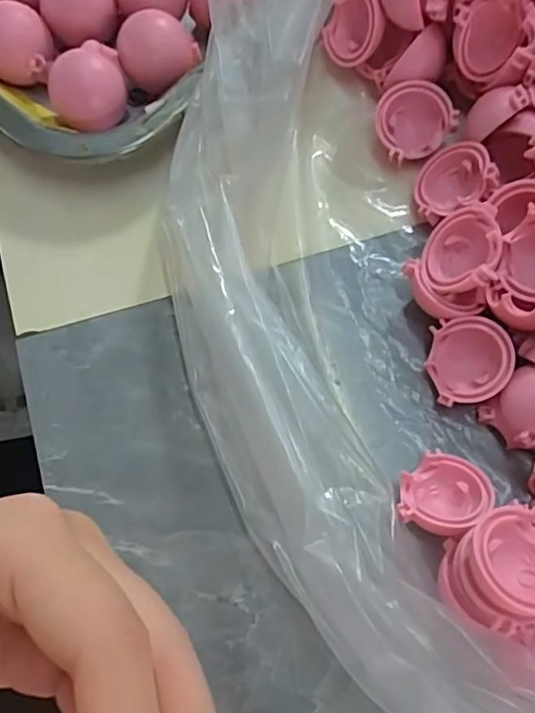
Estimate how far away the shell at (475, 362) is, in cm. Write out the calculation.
Edge pixels: (470, 316), (470, 404)
True size ≈ 3.1 cm
Apparent size = 404 - 316 = 88 px
Focal length ≈ 590 px
Distance = focal length · true size / apparent size = 590 · 3.1 / 88 = 20.8 cm
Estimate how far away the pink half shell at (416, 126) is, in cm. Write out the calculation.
Edge pixels: (374, 121), (458, 121)
True size ≈ 3.3 cm
Apparent size = 458 - 374 = 84 px
Distance = focal length · true size / apparent size = 590 · 3.3 / 84 = 23.2 cm
